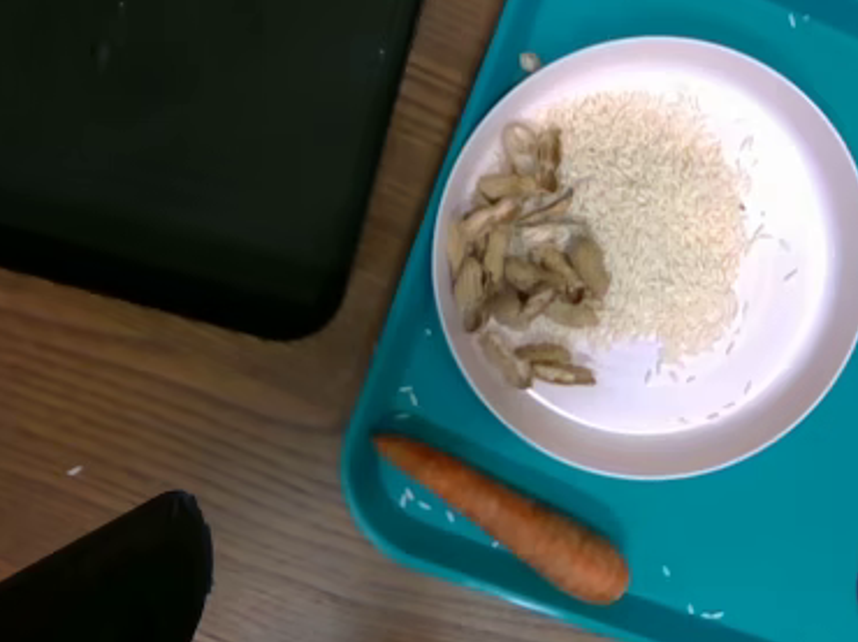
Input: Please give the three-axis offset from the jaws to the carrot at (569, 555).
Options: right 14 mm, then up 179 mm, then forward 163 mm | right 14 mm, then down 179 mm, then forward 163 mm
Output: right 14 mm, then down 179 mm, then forward 163 mm
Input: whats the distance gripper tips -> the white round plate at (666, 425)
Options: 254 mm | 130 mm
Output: 254 mm
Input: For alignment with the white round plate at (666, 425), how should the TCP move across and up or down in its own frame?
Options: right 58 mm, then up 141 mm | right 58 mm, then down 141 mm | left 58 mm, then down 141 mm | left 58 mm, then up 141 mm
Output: right 58 mm, then down 141 mm
